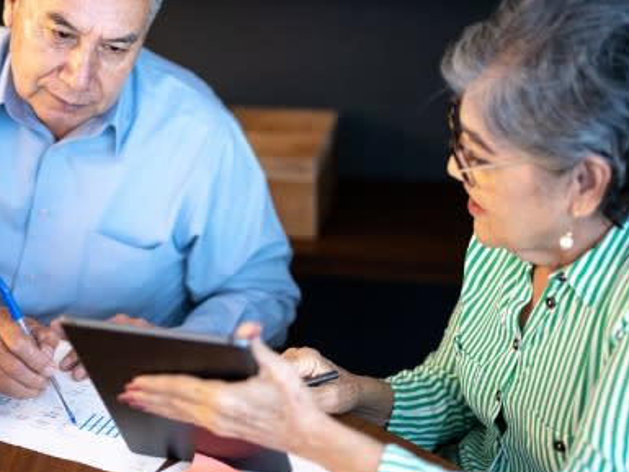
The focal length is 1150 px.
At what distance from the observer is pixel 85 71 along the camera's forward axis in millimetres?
1716

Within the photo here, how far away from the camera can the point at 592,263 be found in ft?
4.54

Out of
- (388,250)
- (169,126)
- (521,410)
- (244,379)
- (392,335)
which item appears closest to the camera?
(244,379)

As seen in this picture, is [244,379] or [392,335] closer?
[244,379]

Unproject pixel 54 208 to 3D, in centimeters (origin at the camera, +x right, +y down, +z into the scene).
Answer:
(-43, -5, 188)

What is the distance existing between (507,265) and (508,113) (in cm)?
35

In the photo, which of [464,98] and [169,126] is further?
[169,126]

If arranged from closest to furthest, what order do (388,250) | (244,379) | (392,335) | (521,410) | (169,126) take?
(244,379), (521,410), (169,126), (388,250), (392,335)

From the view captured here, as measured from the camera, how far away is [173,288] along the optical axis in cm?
199

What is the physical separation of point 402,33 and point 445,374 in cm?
116

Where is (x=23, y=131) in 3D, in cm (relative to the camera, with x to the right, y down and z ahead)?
(-48, -17, 188)

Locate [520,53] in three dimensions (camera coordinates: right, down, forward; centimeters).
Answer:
(22, -20, 127)

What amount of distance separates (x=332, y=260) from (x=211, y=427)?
3.93 ft

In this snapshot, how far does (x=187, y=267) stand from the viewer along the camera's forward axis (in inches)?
78.0

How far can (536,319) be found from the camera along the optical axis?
1.45 m

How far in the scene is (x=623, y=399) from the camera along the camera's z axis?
120cm

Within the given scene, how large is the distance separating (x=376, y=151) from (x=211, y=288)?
0.90 m

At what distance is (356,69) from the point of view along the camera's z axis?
2679 mm

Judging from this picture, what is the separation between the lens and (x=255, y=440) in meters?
1.26

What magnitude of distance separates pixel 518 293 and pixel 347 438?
1.29ft

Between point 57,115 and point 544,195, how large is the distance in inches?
33.3

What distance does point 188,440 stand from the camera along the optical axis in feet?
4.46

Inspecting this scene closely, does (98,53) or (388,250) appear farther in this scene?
(388,250)
